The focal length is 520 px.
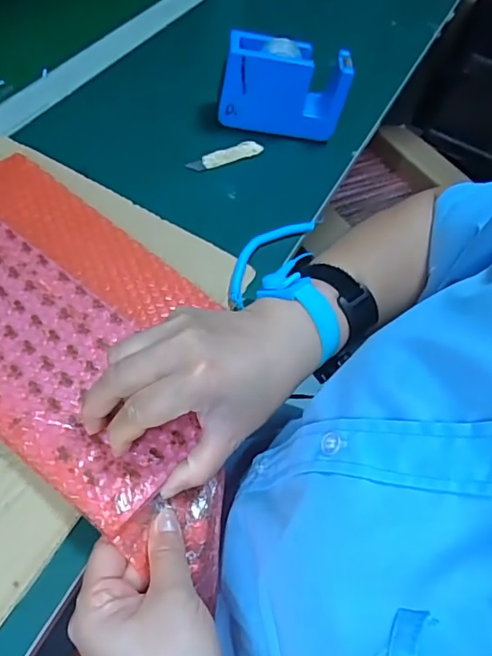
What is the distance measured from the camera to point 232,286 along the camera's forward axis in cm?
44.7

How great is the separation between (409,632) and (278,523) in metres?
0.10

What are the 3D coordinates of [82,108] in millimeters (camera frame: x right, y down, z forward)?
(-175, -227, 554)

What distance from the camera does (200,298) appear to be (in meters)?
0.41

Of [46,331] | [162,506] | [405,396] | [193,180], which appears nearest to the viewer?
[405,396]

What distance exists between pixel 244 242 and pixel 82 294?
162mm

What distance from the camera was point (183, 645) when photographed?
252 millimetres

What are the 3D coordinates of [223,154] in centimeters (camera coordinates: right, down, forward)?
(-2.7, -17.7, 55.5)

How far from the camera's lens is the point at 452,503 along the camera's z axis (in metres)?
0.21

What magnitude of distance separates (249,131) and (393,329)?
37.2 cm

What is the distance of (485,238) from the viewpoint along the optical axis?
1.120 ft

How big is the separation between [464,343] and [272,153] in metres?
0.39

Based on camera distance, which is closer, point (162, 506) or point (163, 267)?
point (162, 506)

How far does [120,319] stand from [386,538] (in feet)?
0.81

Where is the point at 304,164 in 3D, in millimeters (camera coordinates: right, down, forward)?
(61, -174, 585)

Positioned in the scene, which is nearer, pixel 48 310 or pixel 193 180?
pixel 48 310

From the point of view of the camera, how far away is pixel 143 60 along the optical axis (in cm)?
63.6

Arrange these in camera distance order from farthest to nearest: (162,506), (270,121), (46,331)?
(270,121), (46,331), (162,506)

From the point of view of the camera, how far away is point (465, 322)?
0.859ft

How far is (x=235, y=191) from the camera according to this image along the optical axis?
1.735ft

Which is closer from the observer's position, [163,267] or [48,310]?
[48,310]

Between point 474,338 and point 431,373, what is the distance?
0.03 metres

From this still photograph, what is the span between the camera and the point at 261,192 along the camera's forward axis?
53.8 cm
